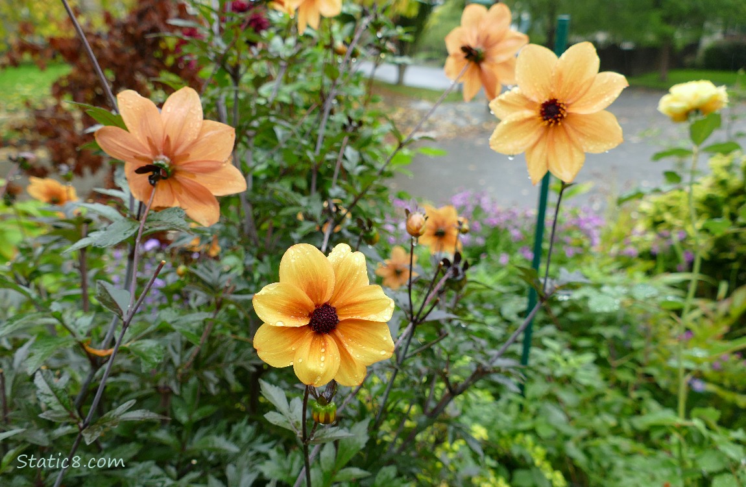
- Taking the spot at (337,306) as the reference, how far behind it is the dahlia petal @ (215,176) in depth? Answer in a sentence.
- It's 5.2 centimeters deeper.
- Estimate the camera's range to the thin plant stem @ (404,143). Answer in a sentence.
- It's about 50.2 centimeters away.
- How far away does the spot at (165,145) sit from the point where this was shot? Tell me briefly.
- Around 32.4 centimeters.
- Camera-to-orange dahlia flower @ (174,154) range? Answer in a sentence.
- It's about 32.8 centimeters away.
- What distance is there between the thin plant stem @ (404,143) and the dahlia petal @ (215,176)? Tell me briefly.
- Close to 21.5 centimeters.
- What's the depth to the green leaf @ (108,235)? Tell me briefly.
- About 30.7 centimeters from the camera.
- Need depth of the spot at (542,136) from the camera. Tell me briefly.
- About 37.9 centimeters from the camera.
